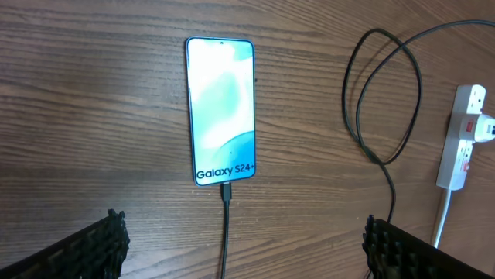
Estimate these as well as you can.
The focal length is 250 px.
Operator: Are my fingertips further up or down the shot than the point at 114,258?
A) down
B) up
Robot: B)
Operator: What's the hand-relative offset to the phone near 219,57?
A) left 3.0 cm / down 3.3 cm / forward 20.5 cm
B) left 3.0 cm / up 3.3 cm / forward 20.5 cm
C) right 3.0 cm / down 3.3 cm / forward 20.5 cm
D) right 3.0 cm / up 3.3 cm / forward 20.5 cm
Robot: B)
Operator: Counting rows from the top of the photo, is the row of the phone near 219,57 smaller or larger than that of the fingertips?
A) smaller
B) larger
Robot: A)
